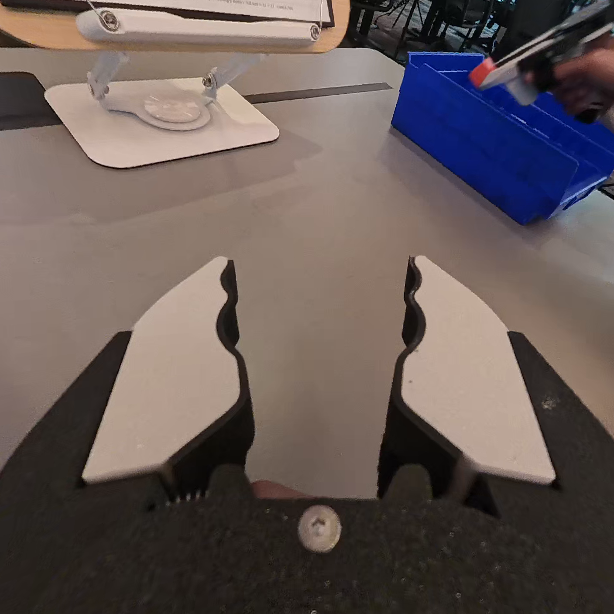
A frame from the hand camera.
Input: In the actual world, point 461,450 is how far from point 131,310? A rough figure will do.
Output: 0.25 m
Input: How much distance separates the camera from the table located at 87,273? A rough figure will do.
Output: 0.27 m
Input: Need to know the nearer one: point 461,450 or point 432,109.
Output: point 461,450
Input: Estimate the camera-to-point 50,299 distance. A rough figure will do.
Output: 0.25 m
